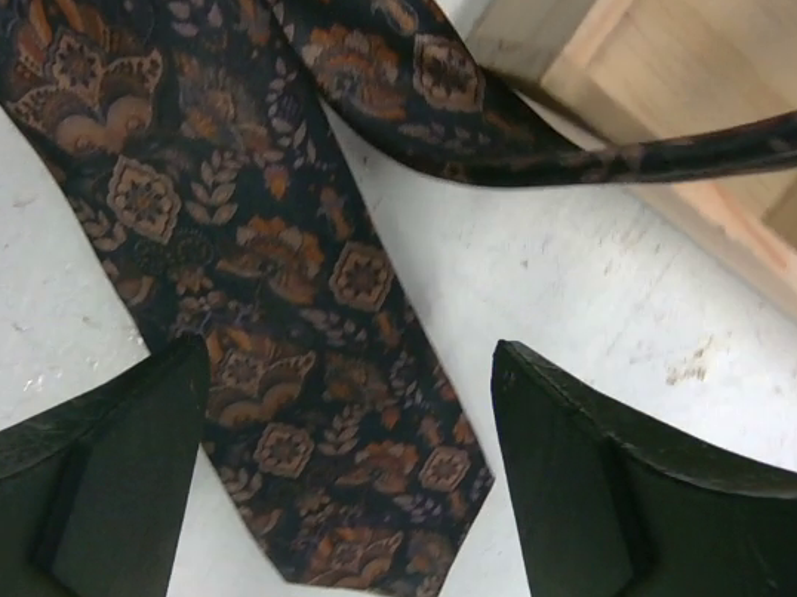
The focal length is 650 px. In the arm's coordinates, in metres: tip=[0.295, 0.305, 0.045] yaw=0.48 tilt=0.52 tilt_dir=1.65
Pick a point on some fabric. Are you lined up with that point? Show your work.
Fabric: at (159, 37)
Going straight down, the gripper lands at: (332, 319)
Gap right in the image ≈ -0.036 m
Gap up in the image ≈ 0.070 m
Image right, in the arm's axes = (cos(yaw), sin(yaw)) = (cos(0.48), sin(0.48)) = (0.887, 0.462)
Image up, in the arm's axes = (-sin(yaw), cos(yaw)) = (-0.462, 0.887)
Move = gap right × image right + gap up × image up = -0.036 × (0.887, 0.462) + 0.070 × (-0.462, 0.887) = (-0.064, 0.045) m
New position = tip + move = (0.295, 0.305) + (-0.064, 0.045) = (0.231, 0.350) m
Distance to move = √((-0.064)² + 0.045²) = 0.078 m
Lined up (within 0.02 m)? 0.078 ≥ 0.02, so no
